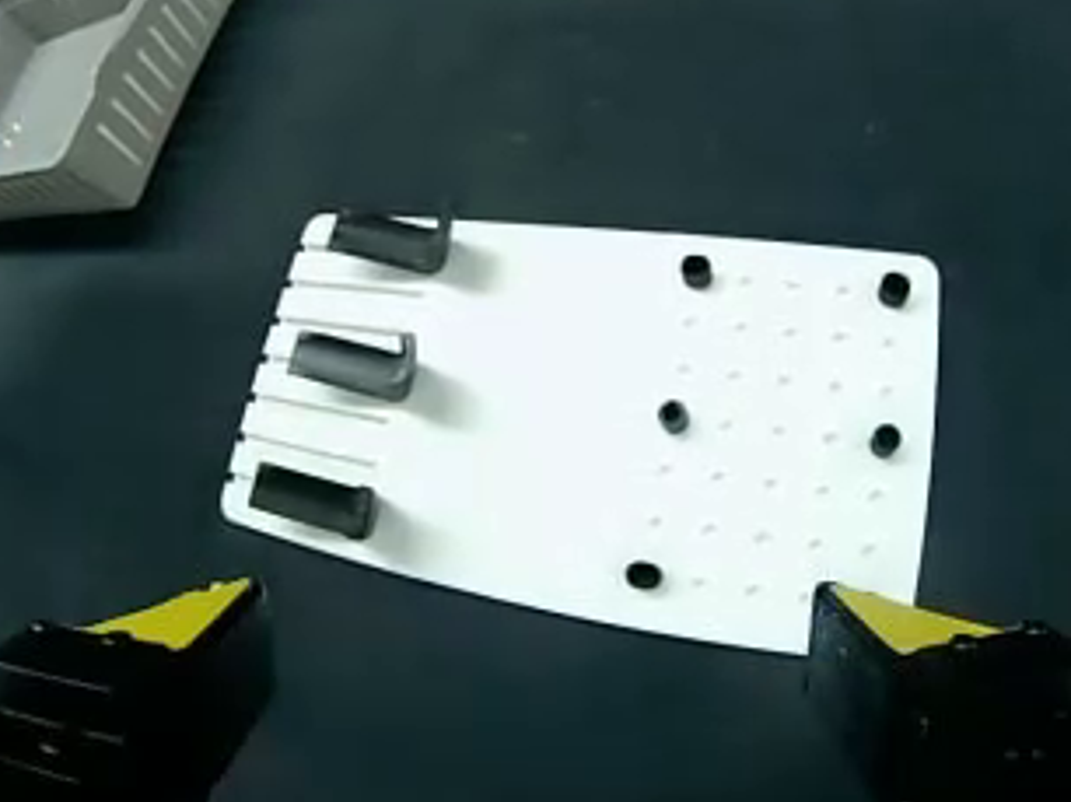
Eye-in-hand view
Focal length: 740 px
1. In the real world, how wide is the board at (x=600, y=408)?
roughly 160 mm
